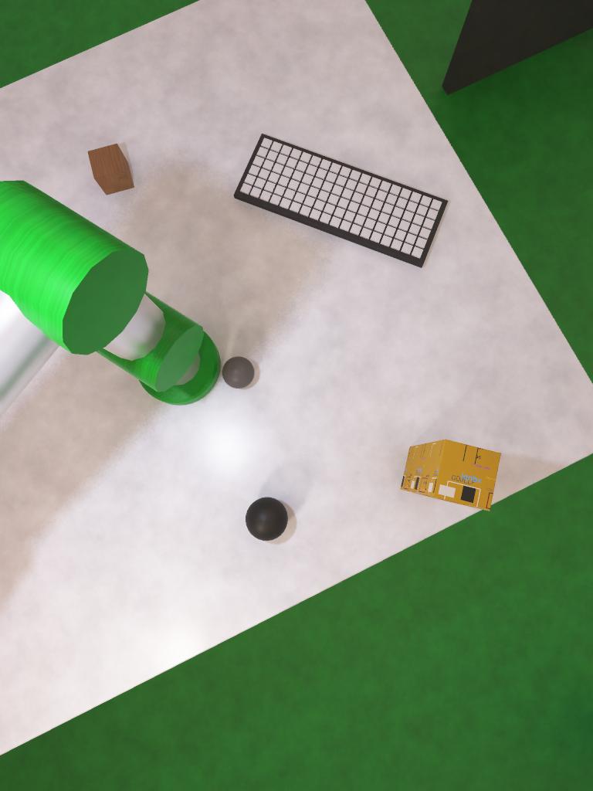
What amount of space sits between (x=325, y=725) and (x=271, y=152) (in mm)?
1634

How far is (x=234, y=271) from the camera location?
86.7 cm

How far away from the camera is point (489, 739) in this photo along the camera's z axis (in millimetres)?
1538

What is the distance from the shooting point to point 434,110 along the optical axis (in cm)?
186.0

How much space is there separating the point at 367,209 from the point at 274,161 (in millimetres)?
191

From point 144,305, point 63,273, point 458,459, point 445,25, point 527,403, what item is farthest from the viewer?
point 445,25

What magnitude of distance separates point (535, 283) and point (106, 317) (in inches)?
67.00

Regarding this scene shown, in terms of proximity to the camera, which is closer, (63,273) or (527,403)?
(63,273)

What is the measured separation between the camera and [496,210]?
70.71 inches

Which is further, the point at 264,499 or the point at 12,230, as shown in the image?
the point at 264,499

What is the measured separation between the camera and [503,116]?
1851 mm

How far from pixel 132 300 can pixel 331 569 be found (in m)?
0.540

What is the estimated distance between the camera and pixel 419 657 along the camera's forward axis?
5.175 ft

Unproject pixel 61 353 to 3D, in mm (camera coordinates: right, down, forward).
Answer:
(-408, -73, 852)

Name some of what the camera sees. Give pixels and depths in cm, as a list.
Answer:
- keyboard [341,200]: 86.5 cm

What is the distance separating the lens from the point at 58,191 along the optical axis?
897mm

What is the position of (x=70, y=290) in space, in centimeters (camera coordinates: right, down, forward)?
(-17.0, -7.9, 36.9)

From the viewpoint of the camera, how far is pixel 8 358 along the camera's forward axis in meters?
0.407
